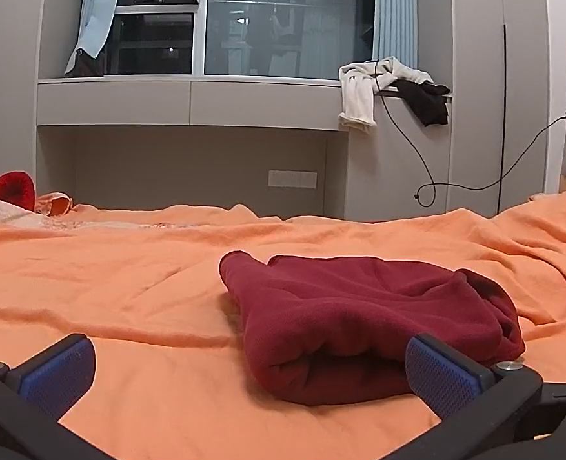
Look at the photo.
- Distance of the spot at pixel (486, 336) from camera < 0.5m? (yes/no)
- Yes
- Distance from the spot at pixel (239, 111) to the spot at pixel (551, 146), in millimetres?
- 1481mm
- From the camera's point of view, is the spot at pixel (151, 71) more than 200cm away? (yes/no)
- Yes
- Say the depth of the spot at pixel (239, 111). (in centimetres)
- 196.4cm
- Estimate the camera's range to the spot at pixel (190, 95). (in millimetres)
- 1934mm
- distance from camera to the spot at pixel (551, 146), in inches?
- 80.7in
